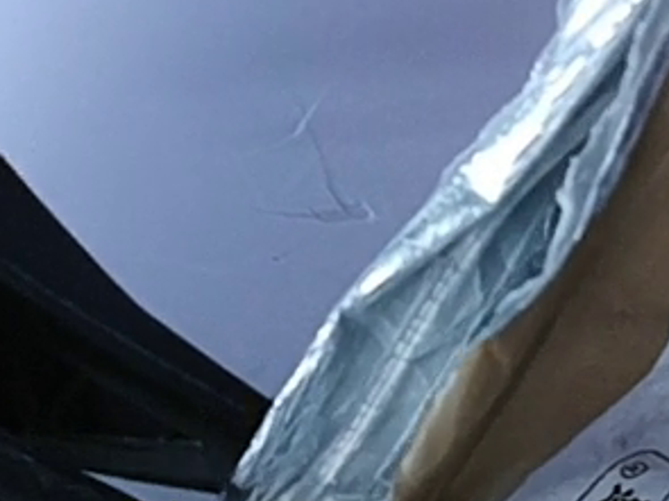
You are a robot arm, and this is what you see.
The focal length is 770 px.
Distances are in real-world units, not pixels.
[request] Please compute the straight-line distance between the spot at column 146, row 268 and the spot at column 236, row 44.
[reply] 17.3 cm
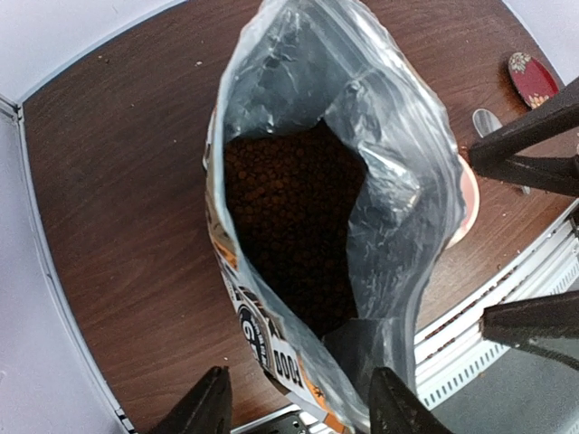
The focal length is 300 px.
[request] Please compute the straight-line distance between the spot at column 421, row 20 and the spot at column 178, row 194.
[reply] 54.5 cm
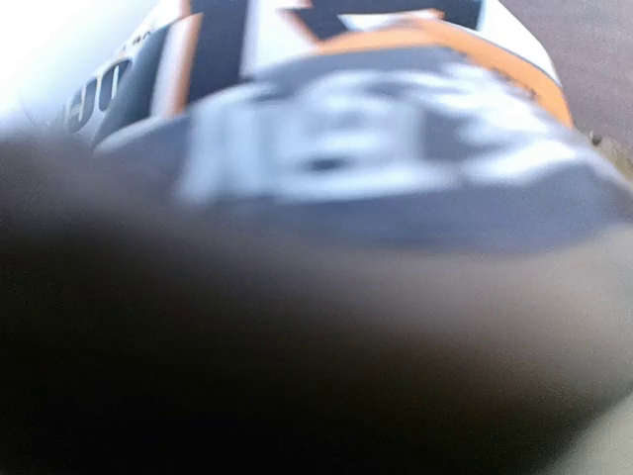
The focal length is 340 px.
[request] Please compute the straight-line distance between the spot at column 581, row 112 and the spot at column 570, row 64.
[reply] 3.5 cm
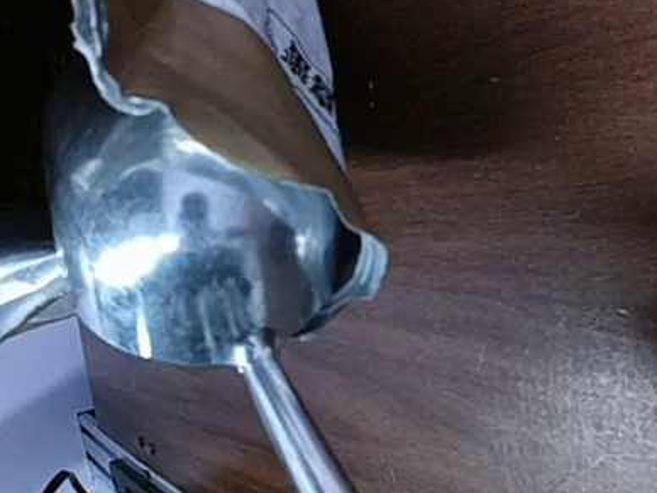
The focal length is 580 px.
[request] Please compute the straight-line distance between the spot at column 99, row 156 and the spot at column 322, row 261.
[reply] 4.3 cm
